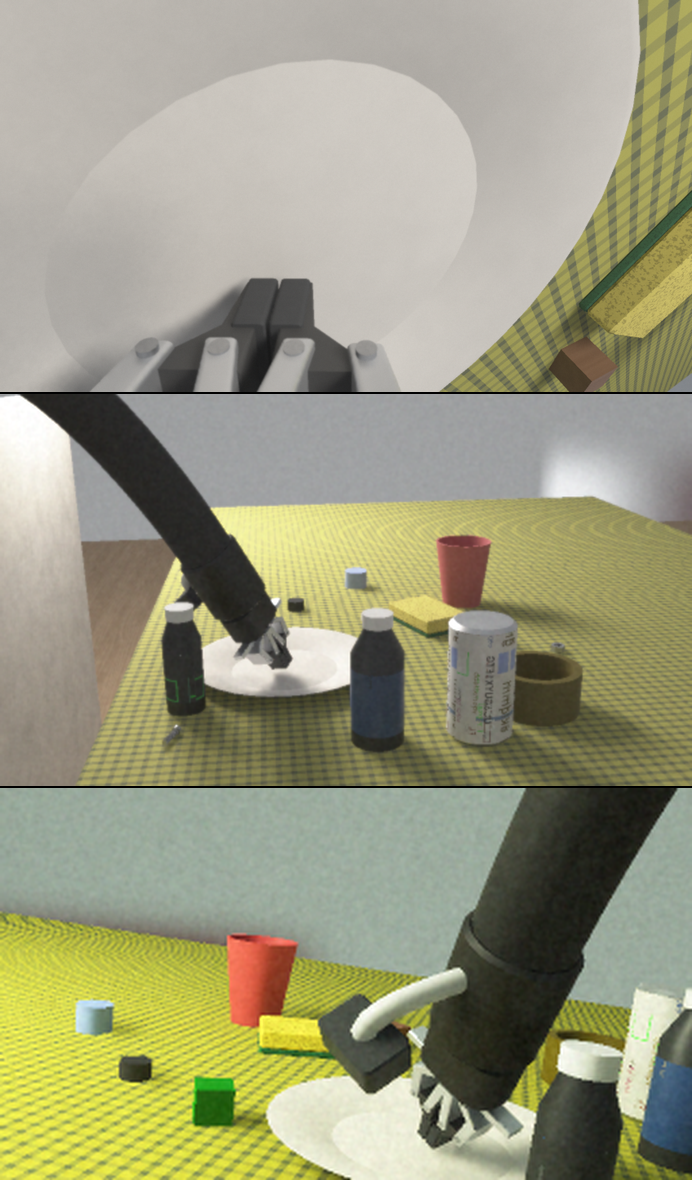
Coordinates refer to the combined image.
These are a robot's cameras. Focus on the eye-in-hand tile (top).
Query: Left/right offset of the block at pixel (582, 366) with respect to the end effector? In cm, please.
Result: right by 18.7 centimetres
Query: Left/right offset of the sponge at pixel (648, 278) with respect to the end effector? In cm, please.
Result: right by 19.4 centimetres
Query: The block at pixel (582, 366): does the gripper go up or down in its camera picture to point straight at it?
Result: down
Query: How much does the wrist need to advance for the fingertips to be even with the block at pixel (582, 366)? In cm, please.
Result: 13.4 centimetres
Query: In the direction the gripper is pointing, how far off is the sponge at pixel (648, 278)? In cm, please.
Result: 11.2 centimetres
